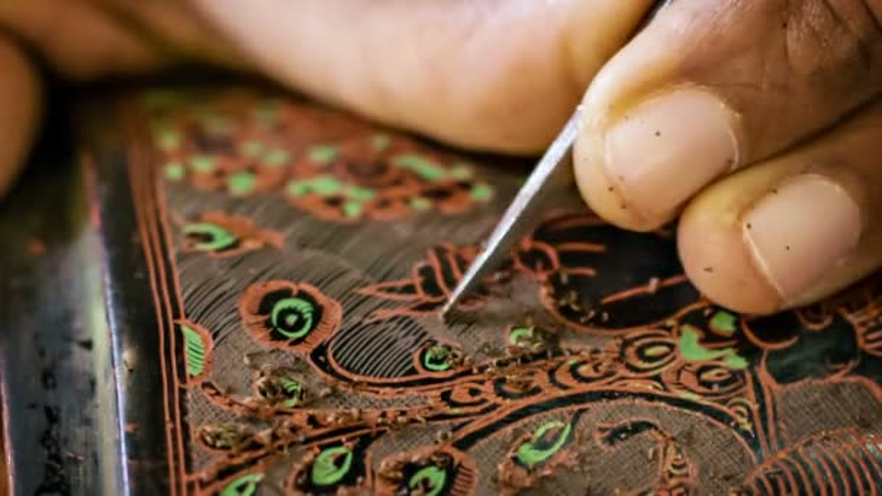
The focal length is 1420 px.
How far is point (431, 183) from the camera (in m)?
0.148
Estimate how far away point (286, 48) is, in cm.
15.9
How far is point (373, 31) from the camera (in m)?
0.150
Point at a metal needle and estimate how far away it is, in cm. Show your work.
Position in the image: (521, 212)
Edge pixels: (446, 318), (580, 112)
Size in the image = √((580 - 446)² + (318 - 112)²) = 246 px
True size ≈ 2.2 cm
Depth = focal length · true size / size in the image = 1420 · 2.2 / 246 = 12.7 cm
